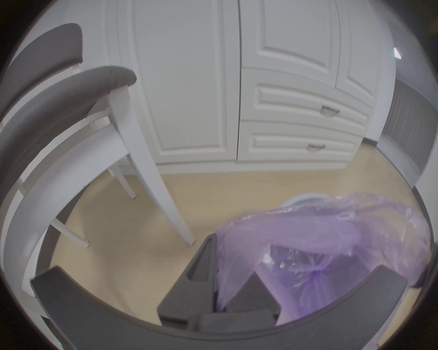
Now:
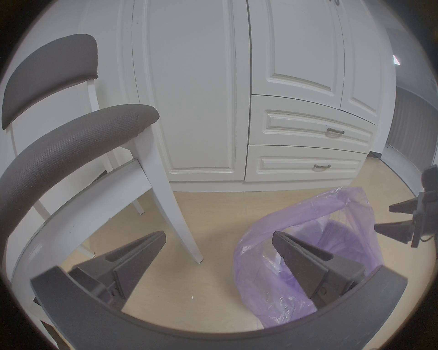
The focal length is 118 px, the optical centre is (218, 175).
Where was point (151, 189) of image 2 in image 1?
[129, 155]
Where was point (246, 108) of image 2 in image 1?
[236, 82]
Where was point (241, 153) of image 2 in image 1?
[232, 131]
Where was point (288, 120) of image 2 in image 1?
[281, 96]
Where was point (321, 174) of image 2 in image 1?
[315, 154]
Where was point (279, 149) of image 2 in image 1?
[272, 126]
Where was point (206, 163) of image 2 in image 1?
[196, 142]
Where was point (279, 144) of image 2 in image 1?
[272, 121]
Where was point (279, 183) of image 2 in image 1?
[272, 162]
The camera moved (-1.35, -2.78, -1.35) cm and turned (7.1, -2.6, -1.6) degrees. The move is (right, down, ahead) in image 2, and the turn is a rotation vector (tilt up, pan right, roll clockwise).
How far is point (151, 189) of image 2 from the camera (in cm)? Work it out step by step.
Match in image 1: (129, 155)
Lens distortion: too large to triangulate
Depth by eye: about 14.0 cm
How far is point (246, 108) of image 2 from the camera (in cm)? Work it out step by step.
Match in image 1: (236, 82)
Lens distortion: too large to triangulate
Depth by eye: about 36.1 cm
